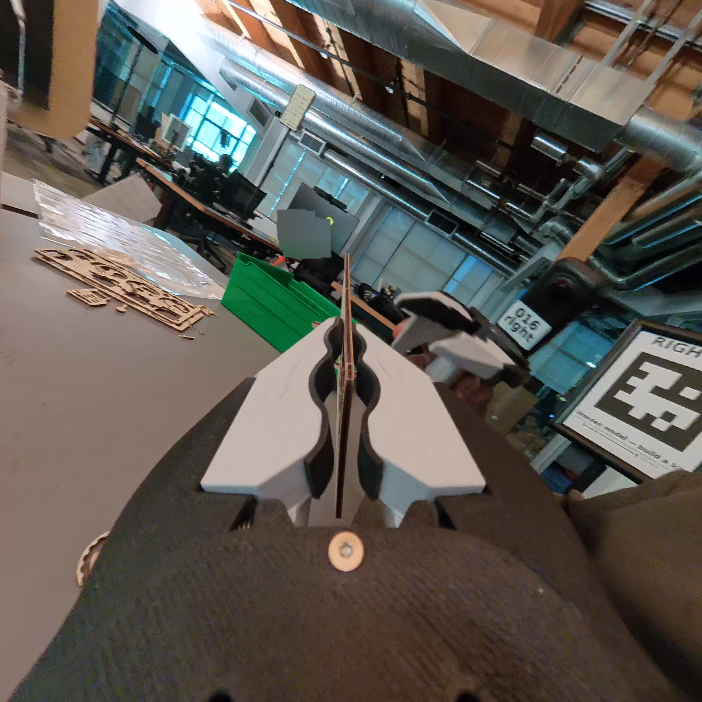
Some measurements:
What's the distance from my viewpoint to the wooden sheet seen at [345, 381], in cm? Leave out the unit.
12.0
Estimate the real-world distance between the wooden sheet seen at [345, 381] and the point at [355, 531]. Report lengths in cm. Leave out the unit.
7.0
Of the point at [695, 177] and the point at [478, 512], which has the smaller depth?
point at [478, 512]
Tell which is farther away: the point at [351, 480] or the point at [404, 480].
point at [351, 480]
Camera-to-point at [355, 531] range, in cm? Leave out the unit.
5.3
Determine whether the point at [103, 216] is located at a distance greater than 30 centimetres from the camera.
yes
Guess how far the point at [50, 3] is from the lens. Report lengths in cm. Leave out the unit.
30.2
